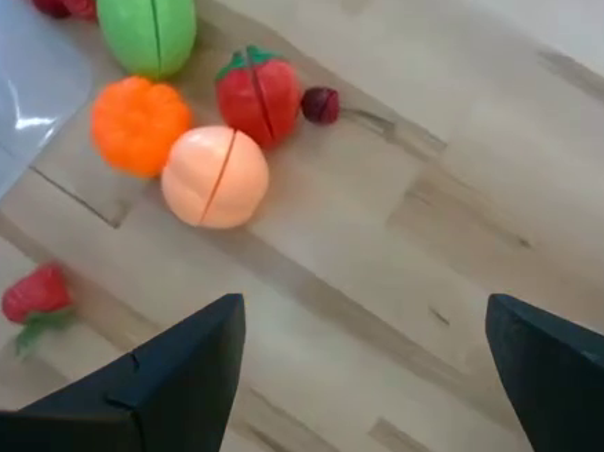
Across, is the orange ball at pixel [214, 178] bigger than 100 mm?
no
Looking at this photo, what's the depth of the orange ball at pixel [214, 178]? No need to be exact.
208 mm
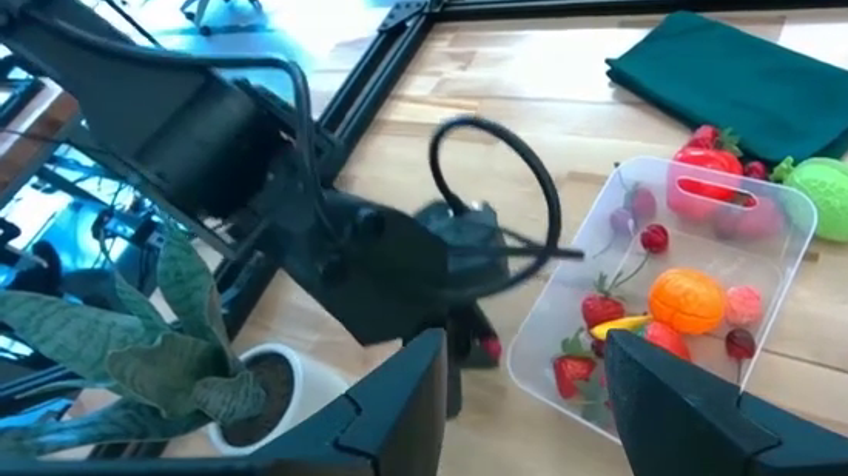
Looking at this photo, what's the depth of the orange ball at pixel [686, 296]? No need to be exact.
346 mm
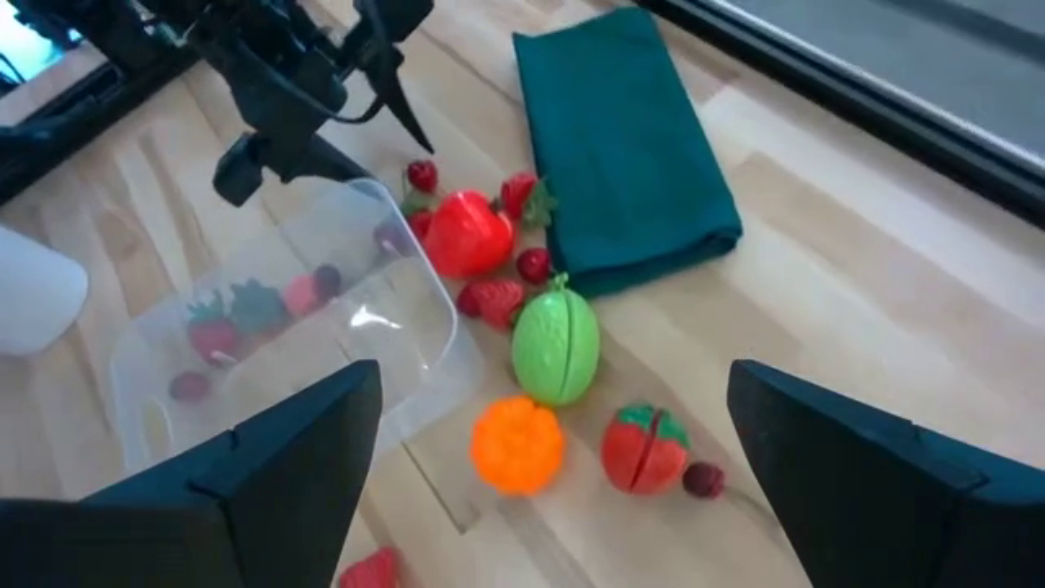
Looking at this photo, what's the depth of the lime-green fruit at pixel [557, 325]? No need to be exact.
296 mm
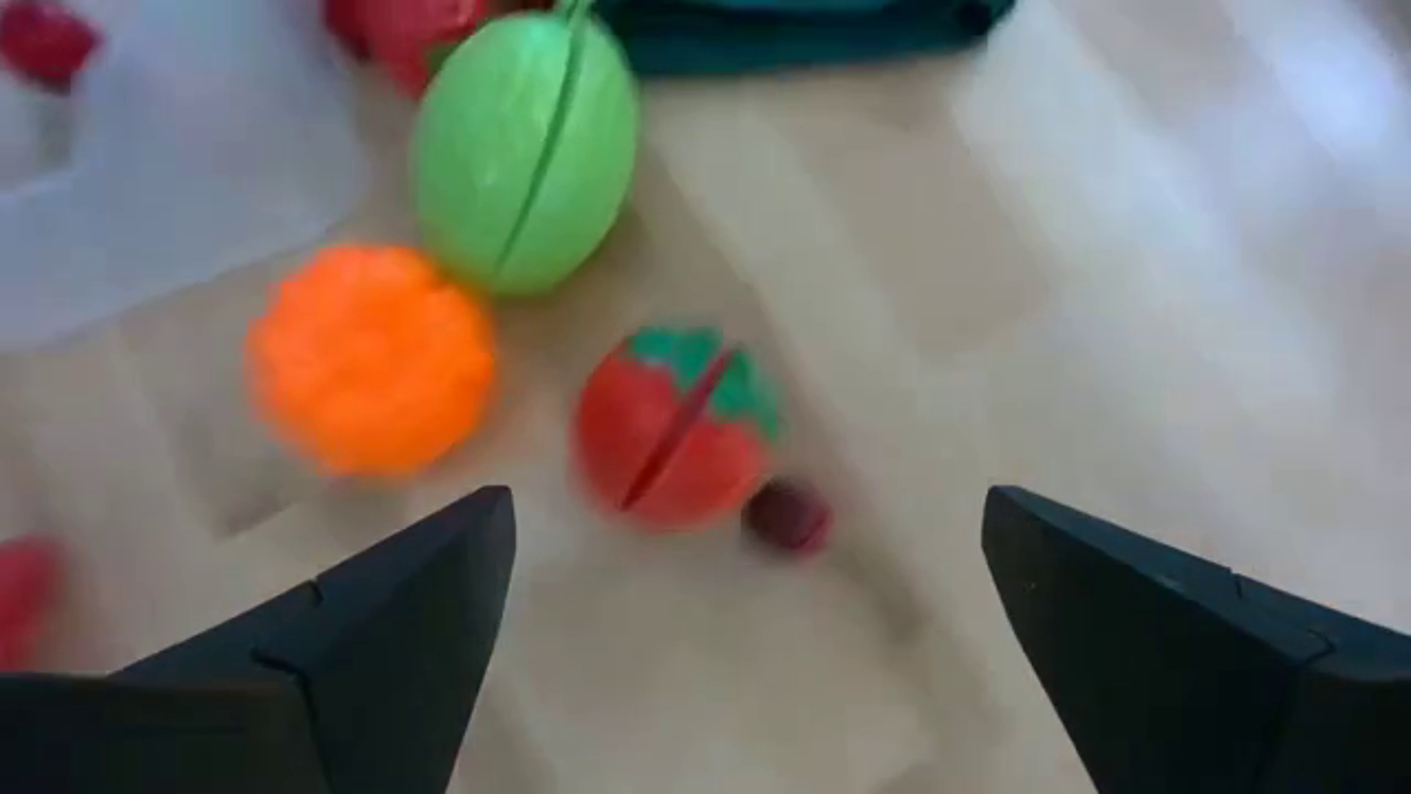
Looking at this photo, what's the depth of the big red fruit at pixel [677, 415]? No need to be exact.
142 mm
